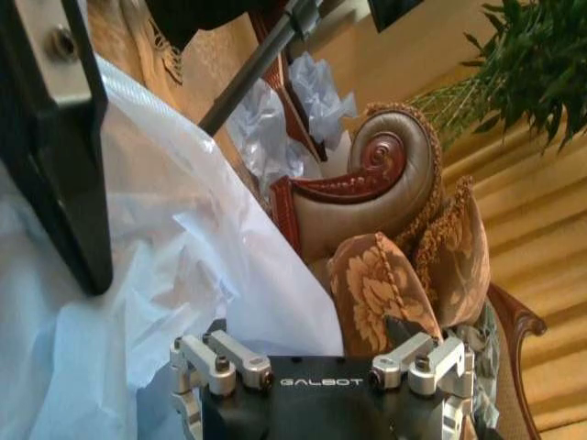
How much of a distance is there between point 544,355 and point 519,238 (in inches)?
22.58

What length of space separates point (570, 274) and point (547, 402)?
1.994 ft

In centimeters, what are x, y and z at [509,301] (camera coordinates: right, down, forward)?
(101.7, 26.7, 141.9)

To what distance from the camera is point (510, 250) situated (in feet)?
6.628

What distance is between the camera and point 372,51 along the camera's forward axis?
7.624 feet

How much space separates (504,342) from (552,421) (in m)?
0.693

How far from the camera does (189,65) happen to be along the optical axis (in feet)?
3.197

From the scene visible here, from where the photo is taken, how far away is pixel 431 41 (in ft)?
7.468

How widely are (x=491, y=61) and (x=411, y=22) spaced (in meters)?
0.645

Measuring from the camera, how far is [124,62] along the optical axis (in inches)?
27.35

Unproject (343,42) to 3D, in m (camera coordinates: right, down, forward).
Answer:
(0.357, -1.049, 2.266)

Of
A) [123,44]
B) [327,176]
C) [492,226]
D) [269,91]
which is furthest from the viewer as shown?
[492,226]

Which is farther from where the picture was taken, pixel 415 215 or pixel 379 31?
pixel 379 31

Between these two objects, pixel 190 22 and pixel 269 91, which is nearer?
pixel 190 22

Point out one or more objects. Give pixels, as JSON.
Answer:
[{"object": "bag", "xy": [183, 266]}]

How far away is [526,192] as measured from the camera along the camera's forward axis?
2.073 metres

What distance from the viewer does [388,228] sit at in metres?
0.856

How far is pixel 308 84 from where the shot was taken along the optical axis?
144.2 cm
